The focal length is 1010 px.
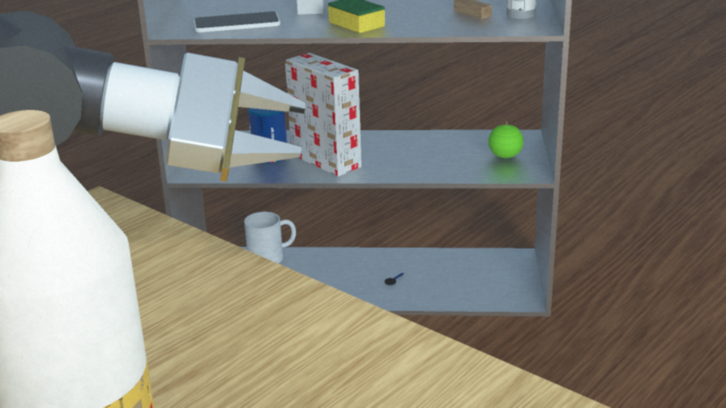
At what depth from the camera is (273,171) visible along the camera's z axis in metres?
2.02

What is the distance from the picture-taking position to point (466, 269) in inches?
87.52

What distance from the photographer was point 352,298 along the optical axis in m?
0.93

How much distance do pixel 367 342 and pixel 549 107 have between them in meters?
1.24

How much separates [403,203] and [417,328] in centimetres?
166.0

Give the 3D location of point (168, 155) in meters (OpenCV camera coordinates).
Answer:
(-0.168, -0.042, 0.867)

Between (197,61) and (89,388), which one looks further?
(197,61)

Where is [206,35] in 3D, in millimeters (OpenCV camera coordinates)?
(-290, -312, 1862)

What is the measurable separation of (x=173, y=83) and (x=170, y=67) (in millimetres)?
1170

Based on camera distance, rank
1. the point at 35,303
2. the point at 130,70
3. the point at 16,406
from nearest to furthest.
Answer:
the point at 35,303 < the point at 16,406 < the point at 130,70

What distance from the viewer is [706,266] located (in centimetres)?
222.5

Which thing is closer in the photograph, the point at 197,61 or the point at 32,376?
the point at 32,376

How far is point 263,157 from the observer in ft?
2.90

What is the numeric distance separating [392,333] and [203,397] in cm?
17.4

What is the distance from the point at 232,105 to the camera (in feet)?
2.94

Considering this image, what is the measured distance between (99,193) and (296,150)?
1.144 ft

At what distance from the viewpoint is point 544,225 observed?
6.894 feet

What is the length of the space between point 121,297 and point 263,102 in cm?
40.2

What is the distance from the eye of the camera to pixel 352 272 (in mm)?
2228

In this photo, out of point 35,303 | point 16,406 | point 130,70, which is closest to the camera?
point 35,303

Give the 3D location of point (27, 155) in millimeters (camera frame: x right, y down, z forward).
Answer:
(-168, -25, 505)

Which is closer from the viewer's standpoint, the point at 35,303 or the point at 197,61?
the point at 35,303

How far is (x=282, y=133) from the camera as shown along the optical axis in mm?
2033
